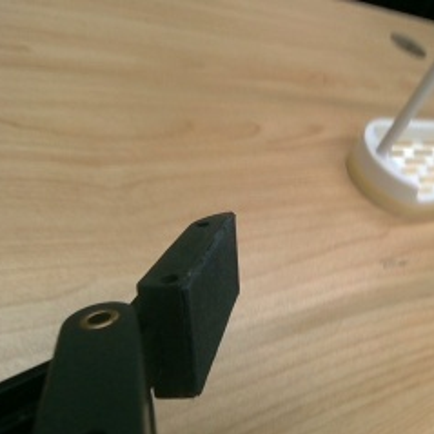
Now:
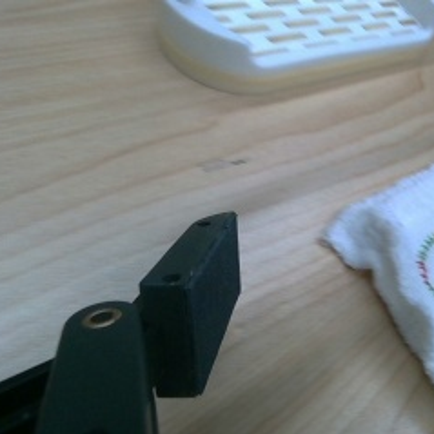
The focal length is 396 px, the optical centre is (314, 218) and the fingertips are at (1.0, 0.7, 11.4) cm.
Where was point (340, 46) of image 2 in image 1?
out of view
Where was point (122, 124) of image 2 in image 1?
[334, 226]
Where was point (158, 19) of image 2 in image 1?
[350, 153]
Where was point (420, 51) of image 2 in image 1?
out of view
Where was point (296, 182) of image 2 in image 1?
out of view
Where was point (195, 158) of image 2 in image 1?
[377, 256]
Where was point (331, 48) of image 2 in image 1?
out of view
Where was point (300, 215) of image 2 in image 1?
out of view
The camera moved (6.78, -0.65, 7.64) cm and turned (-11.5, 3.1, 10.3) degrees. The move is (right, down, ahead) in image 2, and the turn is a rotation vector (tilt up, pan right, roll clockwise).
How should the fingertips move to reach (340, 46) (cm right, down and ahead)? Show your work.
In image 1: out of view, so can't triangulate
Depth: about 19.6 cm
Right of the camera = (x - centre x) * depth / focal length = (340 - 314) * 19.6 / 396 = 1.3 cm
Down from the camera = (y - centre y) * depth / focal length = (46 - 218) * 19.6 / 396 = -8.5 cm
Offset = (right, down, depth) - fingertips = (1.3, -8.5, 19.6) - (1.0, 0.7, 11.4) = (0.3, -9.2, 8.2) cm
Would closing now pinch that exact spot? no
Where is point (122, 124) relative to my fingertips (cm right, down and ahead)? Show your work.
In image 1: (334, 226)
Lens distortion: small
Corrected for the turn = (334, 226) rotated by (11.5, -3.1, -10.3) degrees = (307, 144)
Shift in x = 307 - 122 = 185 px
Pixels from centre = 307 - 314 = -7 px
Depth = (focal length * move right - pixels from centre * move ahead) / shift = (396 * 6.78 - (-7) * 7.64) / 185 = (2684.88 - (-53.48)) / 185 = 2738.36 / 185 = 14.8 cm
Right of the camera = (x - centre x) * depth / focal length = (122 - 314) * 14.8 / 396 = -7.2 cm
Down from the camera = (y - centre y) * depth / focal length = (124 - 218) * 14.8 / 396 = -3.5 cm
Offset = (right, down, depth) - fingertips = (-7.2, -3.5, 14.8) - (1.0, 0.7, 11.4) = (-8.2, -4.2, 3.4) cm
Would closing now pinch that exact spot? no
